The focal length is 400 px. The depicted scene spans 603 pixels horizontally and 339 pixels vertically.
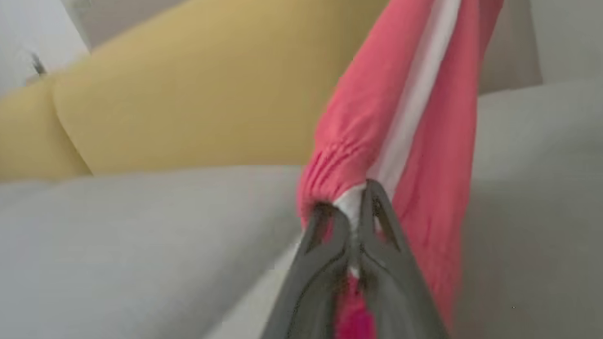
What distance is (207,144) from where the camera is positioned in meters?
0.921

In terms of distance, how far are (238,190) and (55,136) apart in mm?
1069

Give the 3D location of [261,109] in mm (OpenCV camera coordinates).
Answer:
(-72, -113, 759)

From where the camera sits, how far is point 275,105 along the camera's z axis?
733mm

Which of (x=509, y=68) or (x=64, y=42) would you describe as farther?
(x=64, y=42)

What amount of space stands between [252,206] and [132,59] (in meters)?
0.563

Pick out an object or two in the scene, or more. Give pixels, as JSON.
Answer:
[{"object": "garment", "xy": [418, 73]}]

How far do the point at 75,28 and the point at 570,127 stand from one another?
5.693ft

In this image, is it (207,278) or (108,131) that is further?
(108,131)

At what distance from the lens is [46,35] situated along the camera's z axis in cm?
174.6

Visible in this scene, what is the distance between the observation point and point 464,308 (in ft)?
0.760

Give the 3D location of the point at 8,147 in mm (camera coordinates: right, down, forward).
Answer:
(-1196, -92, 1762)

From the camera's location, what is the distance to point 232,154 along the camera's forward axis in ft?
2.900

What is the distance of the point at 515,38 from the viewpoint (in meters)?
0.714

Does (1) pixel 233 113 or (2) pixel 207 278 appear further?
(1) pixel 233 113

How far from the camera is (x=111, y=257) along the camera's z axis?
0.597 m

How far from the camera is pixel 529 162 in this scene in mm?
339

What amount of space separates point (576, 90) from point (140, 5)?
1.287m
